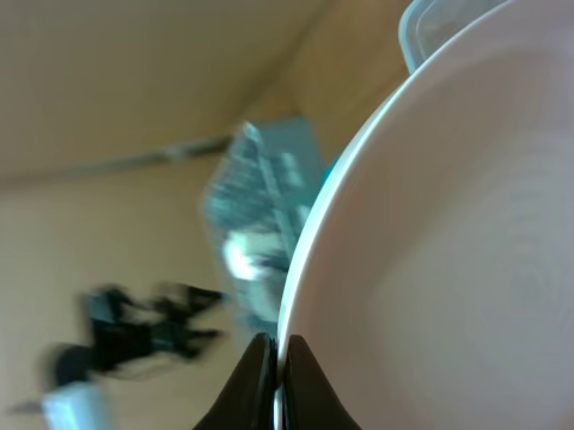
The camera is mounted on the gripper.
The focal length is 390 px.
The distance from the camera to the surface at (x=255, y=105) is 33.2 inches.
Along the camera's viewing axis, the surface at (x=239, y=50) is 24.7 inches out.
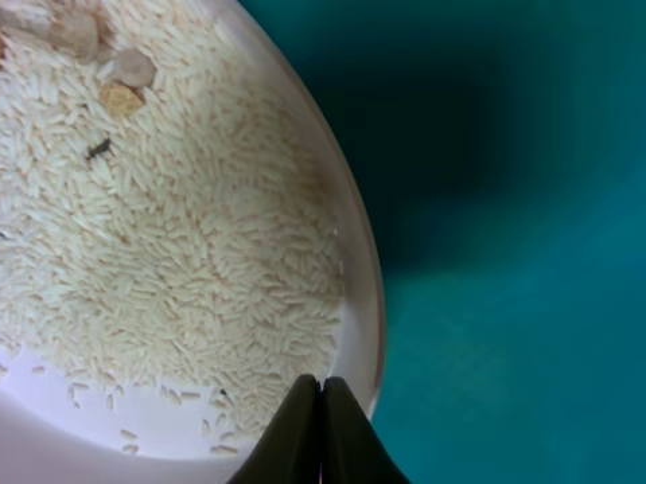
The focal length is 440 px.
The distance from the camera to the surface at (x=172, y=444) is 6.0 inches.
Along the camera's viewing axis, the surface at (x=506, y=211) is 4.0 inches out.
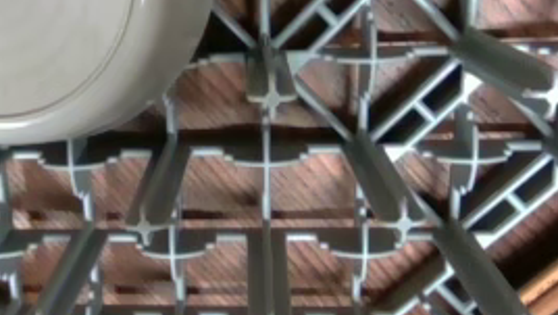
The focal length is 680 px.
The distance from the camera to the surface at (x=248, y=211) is 11.3 inches.
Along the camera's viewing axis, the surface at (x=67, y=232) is 11.1 inches out.
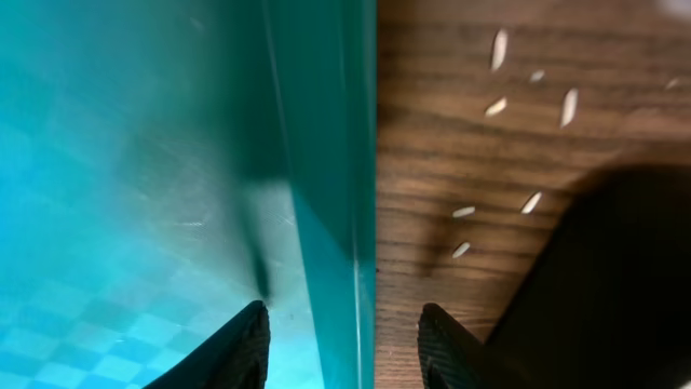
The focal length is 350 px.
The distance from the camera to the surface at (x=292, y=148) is 2.9 inches.
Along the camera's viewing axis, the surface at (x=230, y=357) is 2.6 inches out.
